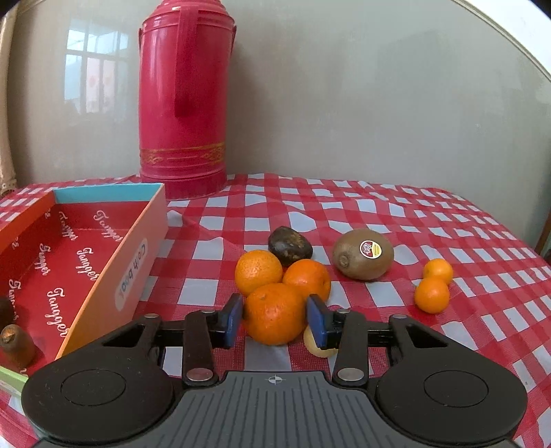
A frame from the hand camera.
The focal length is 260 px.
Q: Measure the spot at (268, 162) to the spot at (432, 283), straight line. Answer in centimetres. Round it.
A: 39 centimetres
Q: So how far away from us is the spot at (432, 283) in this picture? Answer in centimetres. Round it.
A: 19 centimetres
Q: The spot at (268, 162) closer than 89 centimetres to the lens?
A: Yes
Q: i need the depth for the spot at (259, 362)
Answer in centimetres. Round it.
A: 15 centimetres
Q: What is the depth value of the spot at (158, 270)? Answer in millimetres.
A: 221 millimetres
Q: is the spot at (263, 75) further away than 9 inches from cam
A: Yes
